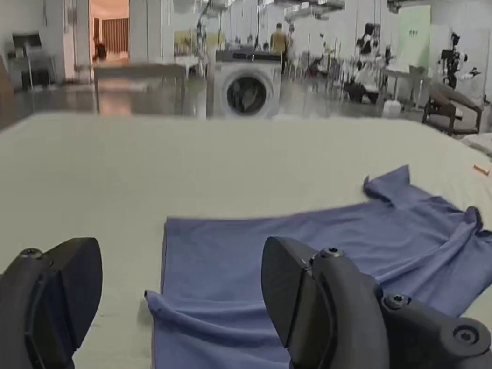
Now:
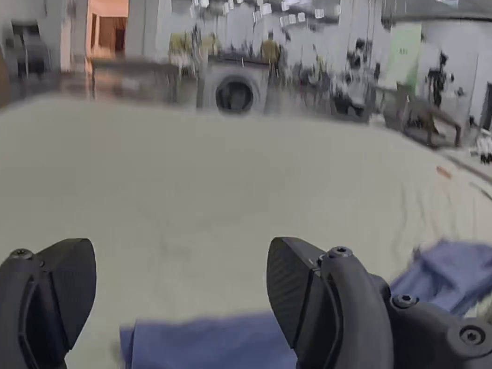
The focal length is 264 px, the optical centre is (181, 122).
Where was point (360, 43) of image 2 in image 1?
[369, 28]
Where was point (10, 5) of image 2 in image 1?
[9, 18]
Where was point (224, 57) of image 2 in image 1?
[231, 53]
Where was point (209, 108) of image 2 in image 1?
[220, 108]
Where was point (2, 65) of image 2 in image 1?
[5, 78]
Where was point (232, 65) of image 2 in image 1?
[241, 61]
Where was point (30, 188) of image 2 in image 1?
[13, 245]
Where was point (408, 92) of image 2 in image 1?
[421, 74]
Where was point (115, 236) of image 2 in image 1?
[116, 317]
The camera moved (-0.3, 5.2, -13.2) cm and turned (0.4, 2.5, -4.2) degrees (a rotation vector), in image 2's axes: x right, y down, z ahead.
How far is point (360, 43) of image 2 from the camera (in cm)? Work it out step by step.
Same point in image 1: (369, 28)
Lens distortion: too large to triangulate
Depth: about 441.8 cm
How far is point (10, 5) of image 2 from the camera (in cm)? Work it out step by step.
Same point in image 1: (9, 18)
Lens distortion: too large to triangulate
Depth: about 478.3 cm
